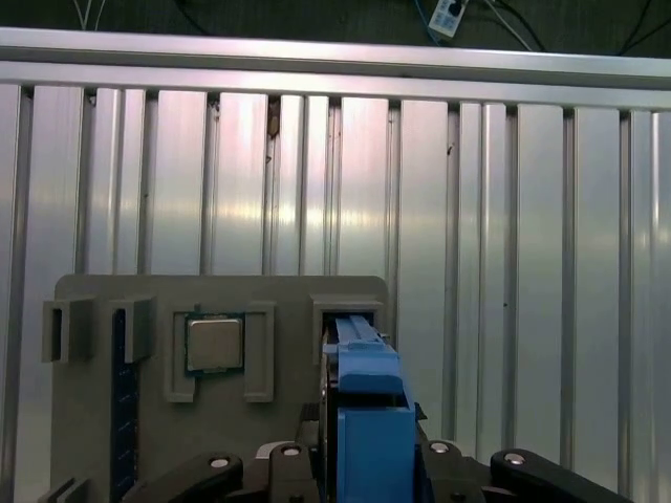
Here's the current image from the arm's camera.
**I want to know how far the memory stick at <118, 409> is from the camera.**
Approximately 237 mm.

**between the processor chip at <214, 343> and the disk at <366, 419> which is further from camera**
The processor chip.

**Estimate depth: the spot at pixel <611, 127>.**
Approximately 283 mm.

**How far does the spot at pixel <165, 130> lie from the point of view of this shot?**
Approximately 271 mm.

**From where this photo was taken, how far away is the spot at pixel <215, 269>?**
Approximately 267 mm.

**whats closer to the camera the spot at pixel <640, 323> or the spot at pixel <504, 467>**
The spot at pixel <504, 467>.

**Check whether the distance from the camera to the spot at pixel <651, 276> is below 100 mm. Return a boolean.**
False

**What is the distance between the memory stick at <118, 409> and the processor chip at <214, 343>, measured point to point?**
Approximately 64 mm.

